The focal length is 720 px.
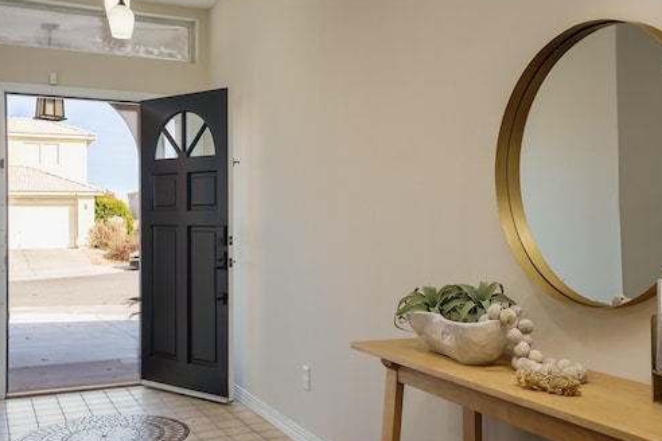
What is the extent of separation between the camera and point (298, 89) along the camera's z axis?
3.82 meters

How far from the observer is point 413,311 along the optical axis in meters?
2.16

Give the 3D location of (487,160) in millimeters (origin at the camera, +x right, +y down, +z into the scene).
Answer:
(508, -194, 2328)

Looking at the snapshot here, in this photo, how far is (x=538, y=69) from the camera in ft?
6.84

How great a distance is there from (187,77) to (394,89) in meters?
2.84

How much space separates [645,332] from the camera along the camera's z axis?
5.69 feet

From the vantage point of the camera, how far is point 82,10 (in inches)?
200

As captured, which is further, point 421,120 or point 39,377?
point 39,377

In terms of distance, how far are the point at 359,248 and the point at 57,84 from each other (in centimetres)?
286

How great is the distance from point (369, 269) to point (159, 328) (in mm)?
2373

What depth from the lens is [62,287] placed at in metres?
9.67

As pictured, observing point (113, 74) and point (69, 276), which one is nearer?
point (113, 74)

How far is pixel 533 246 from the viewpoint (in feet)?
6.85

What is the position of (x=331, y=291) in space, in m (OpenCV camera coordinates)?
(0.00, 0.34, 3.43)

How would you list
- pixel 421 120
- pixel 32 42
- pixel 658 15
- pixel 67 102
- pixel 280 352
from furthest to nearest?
pixel 67 102, pixel 32 42, pixel 280 352, pixel 421 120, pixel 658 15

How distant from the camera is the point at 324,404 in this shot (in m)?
3.49

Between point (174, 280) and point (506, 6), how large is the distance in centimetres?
328

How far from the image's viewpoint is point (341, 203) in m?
3.34

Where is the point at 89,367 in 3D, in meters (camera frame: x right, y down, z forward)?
(-2.00, 1.22, 6.02)

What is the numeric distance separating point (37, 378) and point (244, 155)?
102 inches

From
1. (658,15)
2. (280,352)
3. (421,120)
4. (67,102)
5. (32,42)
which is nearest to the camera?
(658,15)

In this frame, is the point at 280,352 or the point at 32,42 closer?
the point at 280,352

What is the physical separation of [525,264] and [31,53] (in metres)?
4.01
